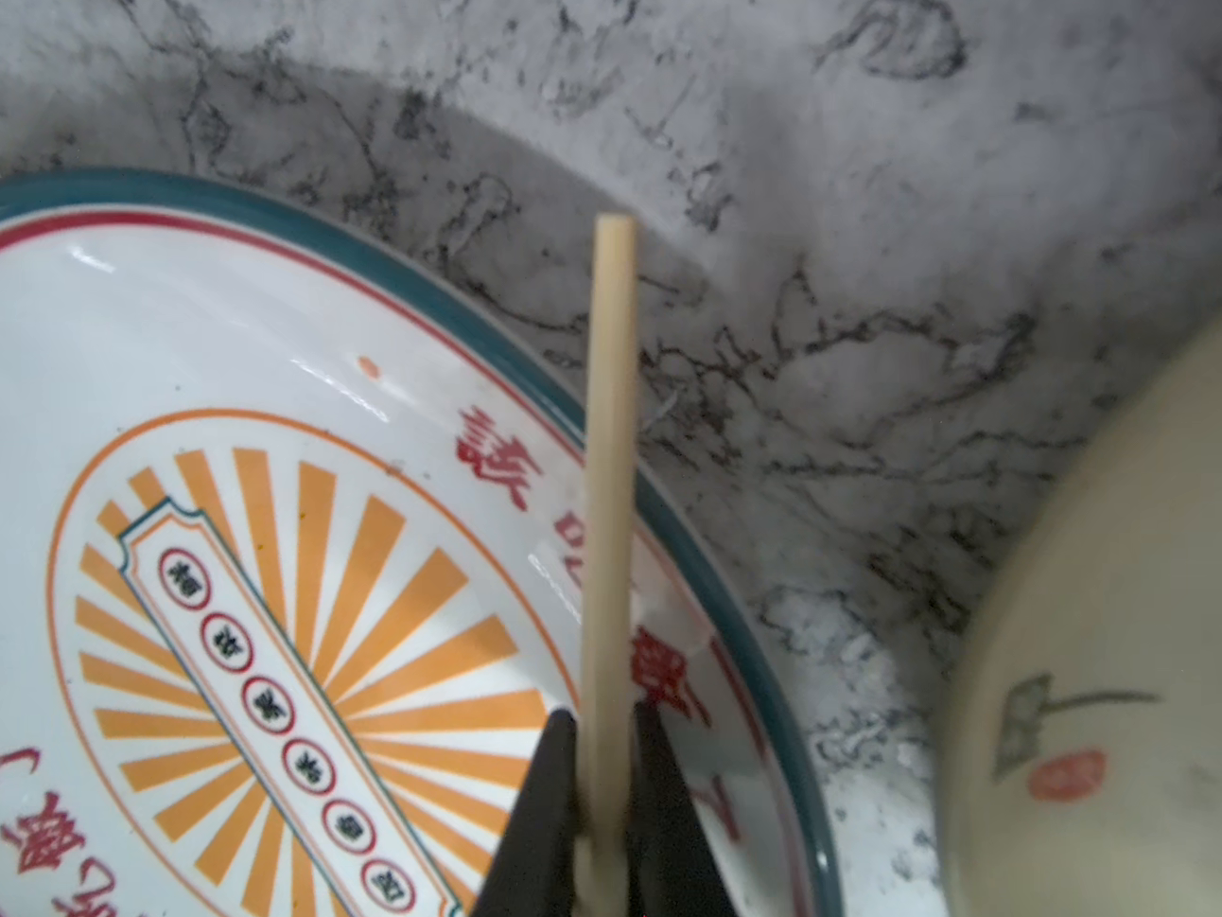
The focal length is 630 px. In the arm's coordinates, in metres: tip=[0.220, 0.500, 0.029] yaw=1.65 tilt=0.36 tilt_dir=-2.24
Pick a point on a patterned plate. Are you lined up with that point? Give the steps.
Patterned plate: pixel (194, 473)
Spot straight below the gripper: (607, 750)
Offset right in the image ≈ -0.076 m
Offset up in the image ≈ 0.031 m
Image right, in the arm's axes = (cos(yaw), sin(yaw)) = (cos(1.65), sin(1.65)) = (-0.079, 0.997)
Image up, in the arm's axes = (-sin(yaw), cos(yaw)) = (-0.997, -0.079)
Move = offset right × image right + offset up × image up = -0.076 × (-0.079, 0.997) + 0.031 × (-0.997, -0.079) = (-0.025, -0.078) m
Goal = tip + move = (0.220, 0.500) + (-0.025, -0.078) = (0.195, 0.422) m
Length of the move = √((-0.025)² + (-0.078)²) = 0.082 m
Lined up (within 0.02 m)? 0.082 ≥ 0.02, so no
